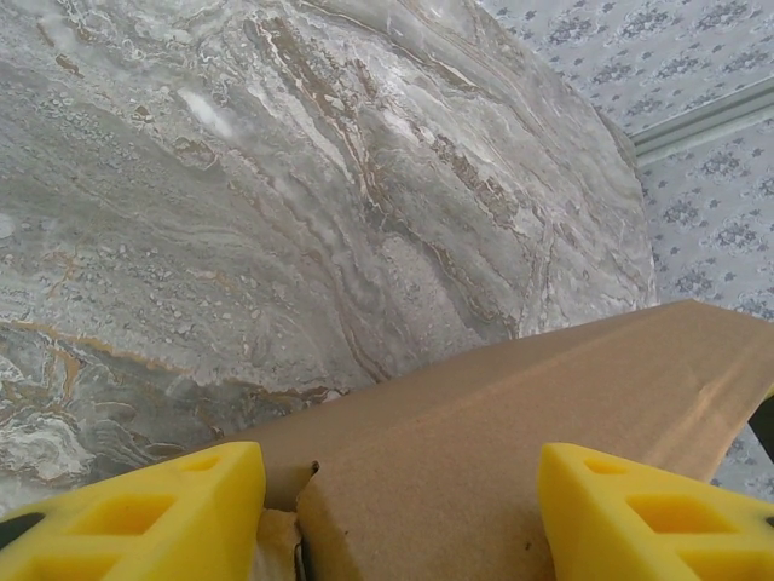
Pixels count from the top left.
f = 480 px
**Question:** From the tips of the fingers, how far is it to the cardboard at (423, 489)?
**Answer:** Roughly 7 millimeters.

